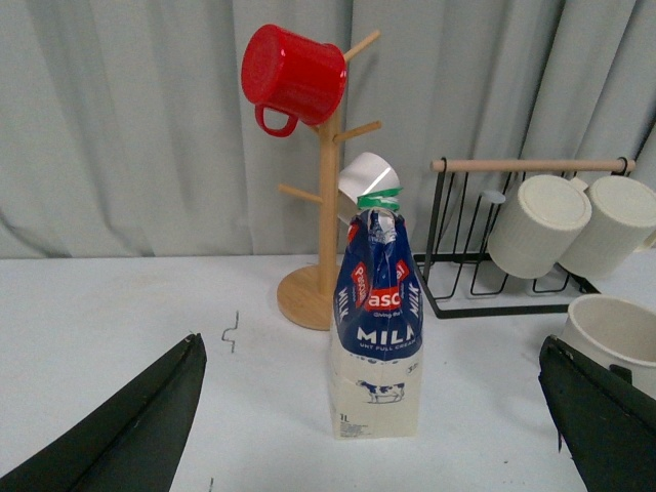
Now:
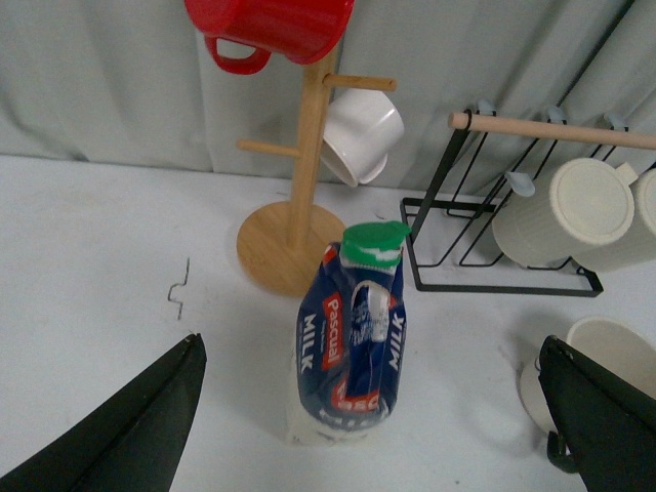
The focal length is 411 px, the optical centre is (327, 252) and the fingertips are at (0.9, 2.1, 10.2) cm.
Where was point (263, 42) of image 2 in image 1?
[292, 109]
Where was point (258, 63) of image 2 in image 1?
[289, 129]
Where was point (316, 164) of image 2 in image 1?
[335, 210]
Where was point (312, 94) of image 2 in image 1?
[326, 150]
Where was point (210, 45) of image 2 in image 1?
[259, 116]
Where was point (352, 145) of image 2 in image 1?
[361, 193]
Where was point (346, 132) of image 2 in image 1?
[356, 185]
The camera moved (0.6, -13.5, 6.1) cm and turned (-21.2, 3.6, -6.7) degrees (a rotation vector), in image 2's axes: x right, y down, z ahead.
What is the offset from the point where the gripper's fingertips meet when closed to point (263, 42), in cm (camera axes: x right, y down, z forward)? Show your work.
Same point in image 1: (292, 109)
Lens distortion: small
Without the rotation = (292, 109) rotated by (21.2, -3.6, 6.7) degrees = (286, -105)
Disparity in y = -105 - 42 = -147 px
Pixels from centre = -105 - 252 = -357 px
Depth = (focal length · move down - pixels from centre · move ahead) / disparity = (411 · (-13.5) - (-357) · 6.1) / (-147) = (-5548.5 - (-2177.7)) / (-147) = -3370.8 / (-147) = 22.9 cm
Right of the camera = (x - centre x) · depth / focal length = (263 - 327) · 22.9 / 411 = -3.6 cm
Down from the camera = (y - centre y) · depth / focal length = (42 - 252) · 22.9 / 411 = -11.7 cm
Offset = (right, down, depth) - fingertips = (-3.6, -11.7, 22.9) - (0.9, 2.1, 10.2) = (-4.5, -13.8, 12.7) cm
Would closing now pinch that exact spot? no
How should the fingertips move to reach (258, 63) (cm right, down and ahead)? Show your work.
Same point in image 1: (289, 129)
Lens distortion: small
Without the rotation = (289, 129) rotated by (21.2, -3.6, 6.7) degrees = (280, -76)
Disparity in y = -76 - 63 = -139 px
Pixels from centre = -76 - 252 = -328 px
Depth = (focal length · move down - pixels from centre · move ahead) / disparity = (411 · (-13.5) - (-328) · 6.1) / (-139) = (-5548.5 - (-2000.8)) / (-139) = -3547.7 / (-139) = 25.5 cm
Right of the camera ≈ -4.3 cm
Down from the camera ≈ -11.9 cm
Offset = (right, down, depth) - fingertips = (-4.3, -11.9, 25.5) - (0.9, 2.1, 10.2) = (-5.2, -14.0, 15.3) cm
Would closing now pinch that exact spot? no
